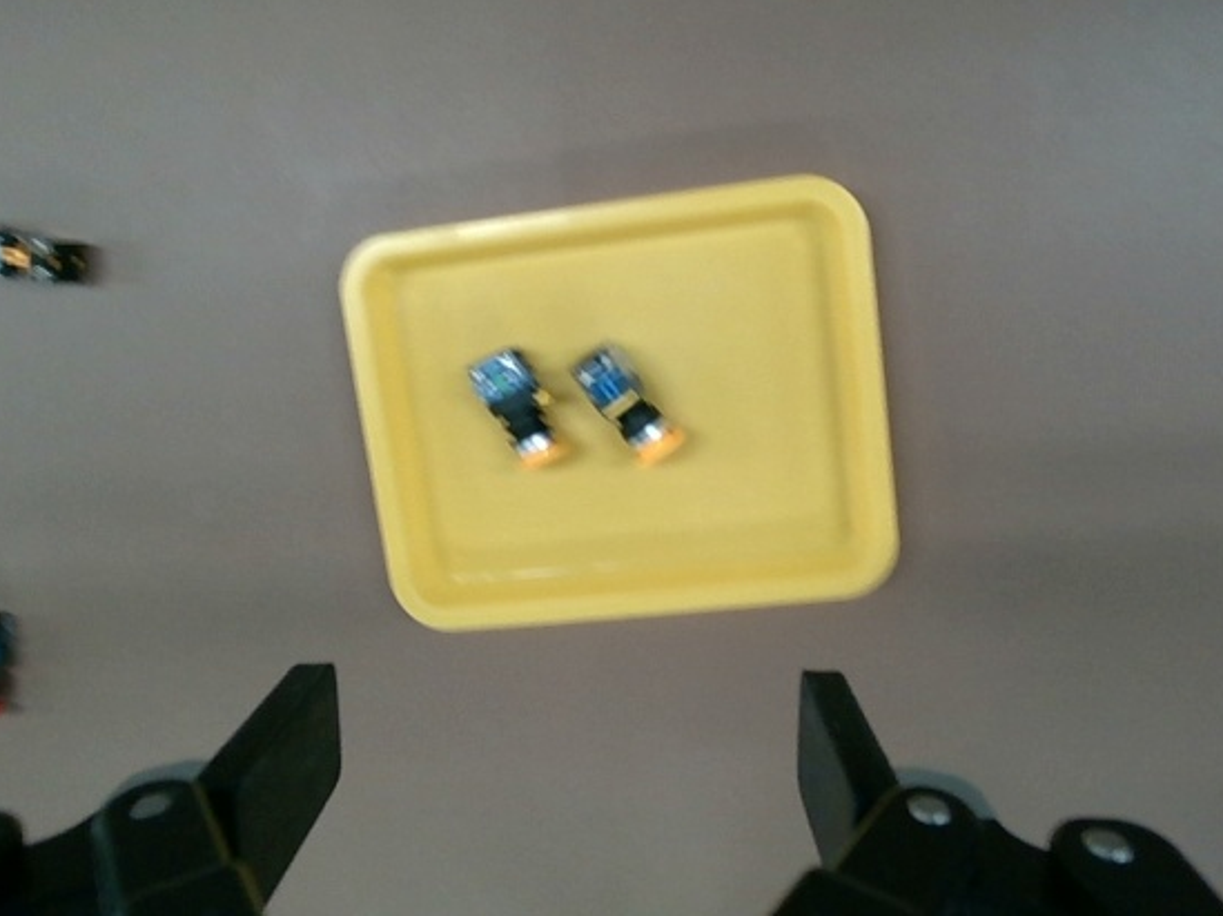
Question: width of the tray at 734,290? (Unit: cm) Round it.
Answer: 33 centimetres.

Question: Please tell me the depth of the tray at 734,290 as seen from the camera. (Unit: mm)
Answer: 554 millimetres.

